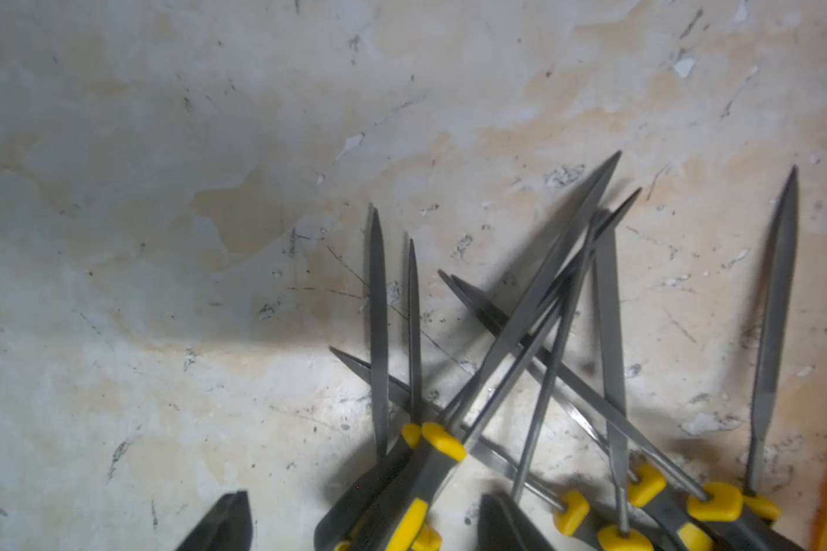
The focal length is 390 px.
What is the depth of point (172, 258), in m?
0.159
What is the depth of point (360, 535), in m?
0.143
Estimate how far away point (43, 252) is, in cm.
16.0
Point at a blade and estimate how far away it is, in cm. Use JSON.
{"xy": [784, 231], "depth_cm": 14.8}
